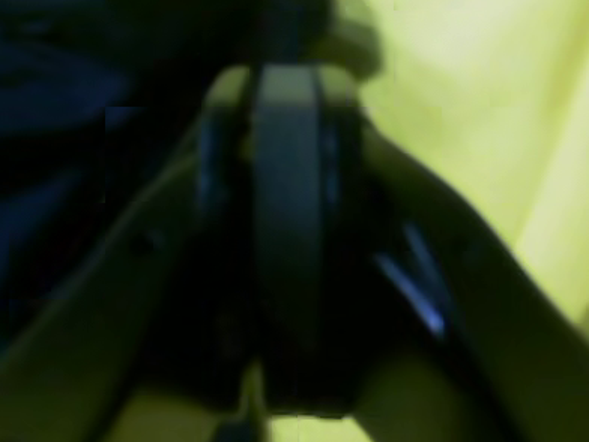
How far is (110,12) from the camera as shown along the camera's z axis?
27.8 cm

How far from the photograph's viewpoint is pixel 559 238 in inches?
10.04

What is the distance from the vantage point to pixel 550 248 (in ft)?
0.839

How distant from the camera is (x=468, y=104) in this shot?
0.270 m

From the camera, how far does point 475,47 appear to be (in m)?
0.272

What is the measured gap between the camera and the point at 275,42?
0.884 feet

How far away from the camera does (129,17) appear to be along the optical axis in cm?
27.5

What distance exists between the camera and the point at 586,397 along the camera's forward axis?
67mm

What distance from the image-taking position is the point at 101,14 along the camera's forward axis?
0.279m
